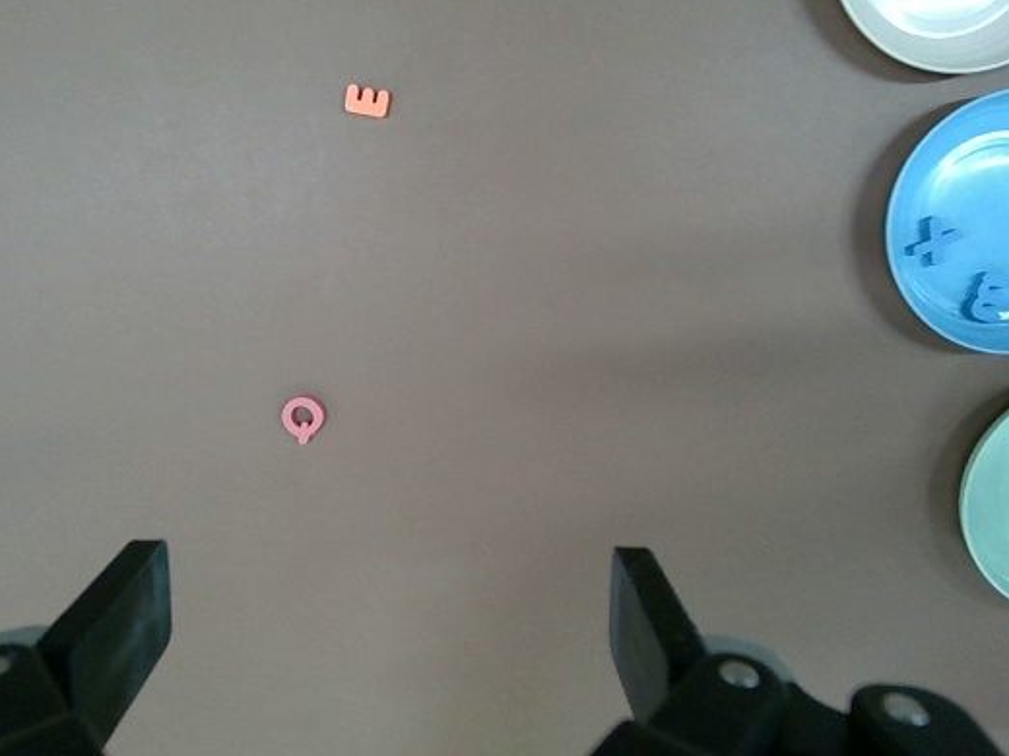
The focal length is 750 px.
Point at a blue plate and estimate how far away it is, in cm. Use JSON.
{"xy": [969, 221], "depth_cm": 56.8}
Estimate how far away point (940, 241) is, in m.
0.57
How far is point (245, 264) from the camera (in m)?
0.59
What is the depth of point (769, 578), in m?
0.62
